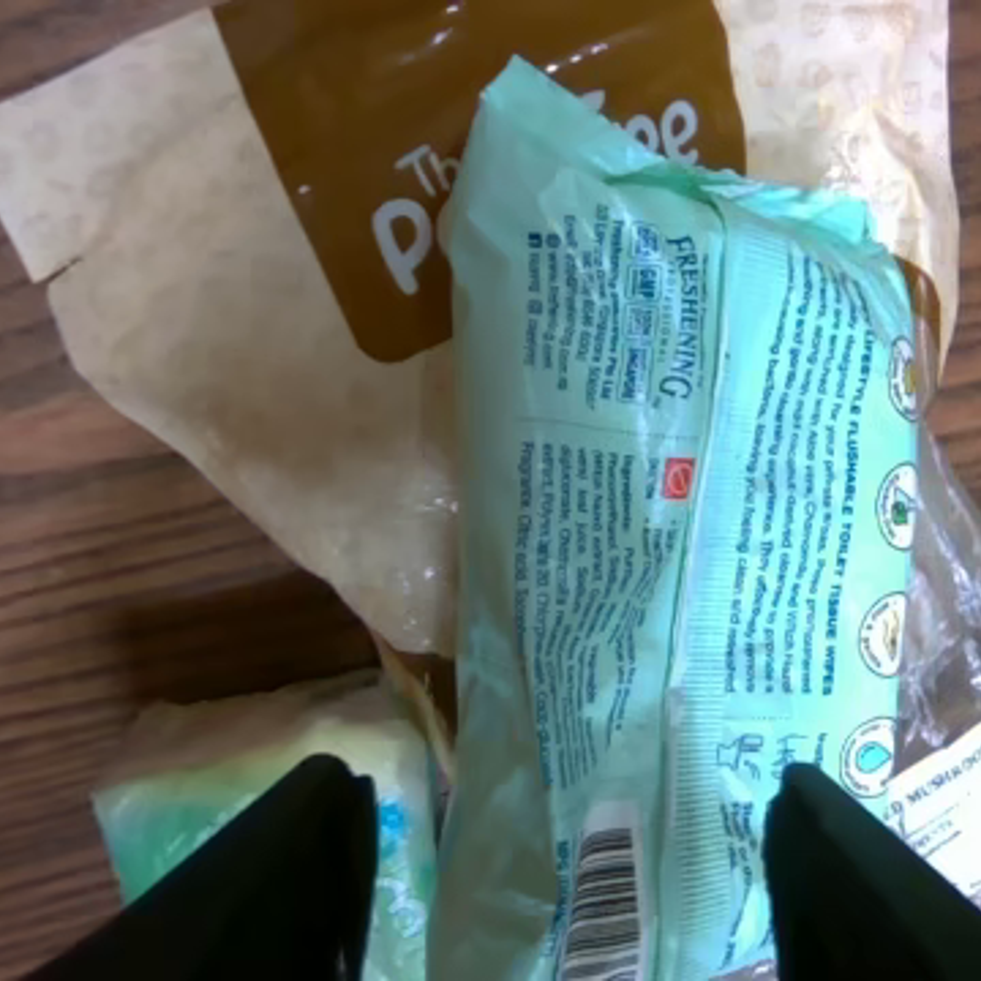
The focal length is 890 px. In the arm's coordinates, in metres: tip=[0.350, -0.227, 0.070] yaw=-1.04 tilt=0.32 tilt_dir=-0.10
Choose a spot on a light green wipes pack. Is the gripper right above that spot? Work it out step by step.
Light green wipes pack: pixel (685, 322)
Spot straight below the gripper: (527, 741)
Offset right in the image ≈ 0.020 m
Offset up in the image ≈ 0.051 m
Image right, in the arm's axes = (cos(yaw), sin(yaw)) = (cos(-1.04), sin(-1.04)) = (0.506, -0.862)
Image up, in the arm's axes = (-sin(yaw), cos(yaw)) = (0.862, 0.506)
Move = offset right · image right + offset up · image up = 0.020 · (0.506, -0.862) + 0.051 · (0.862, 0.506) = (0.054, 0.009) m
New position = tip + move = (0.350, -0.227) + (0.054, 0.009) = (0.404, -0.218) m
Length of the move = √(0.054² + 0.009²) = 0.055 m
Lined up (within 0.02 m)? 0.055 ≥ 0.02, so no
